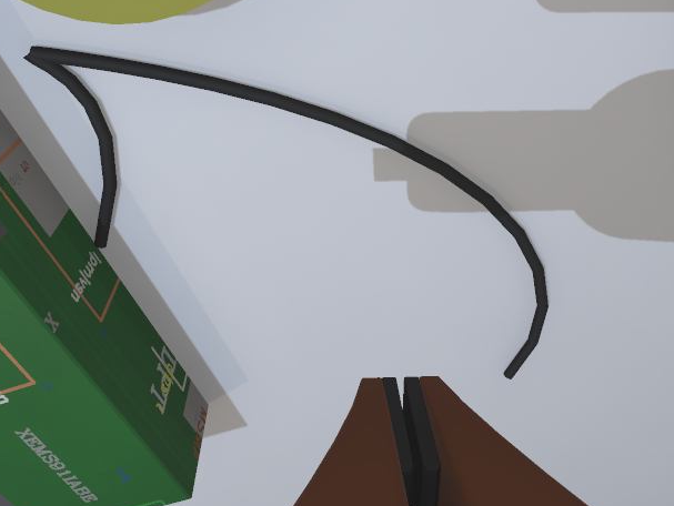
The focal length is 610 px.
### Report the depth value at the spot at (647, 114). Use inches. Reply in plain English.
Maybe 8 inches.

### Depth to the spot at (448, 230), please. Use inches. Reply in plain English.
It's about 9 inches away.

### Please give distance of the spot at (448, 230) from the spot at (647, 114). Use inches. Reply in plain English.
Close to 3 inches.

### Camera distance of the spot at (299, 175) (inches)? Reply in plain English.
It's about 8 inches away.

### Find the real distance, not the image one, between the spot at (636, 16) and the spot at (364, 73). Use inches. Reply in plain English.
3 inches

### Please compare the spot at (364, 73) and the spot at (321, 293) and say which is nearer to the camera. Reply in plain English.
Should be the spot at (364, 73).

### How far into the scene is the spot at (636, 16), counting from the camera (inches)? Reply in plain English.
I'd estimate 7 inches.

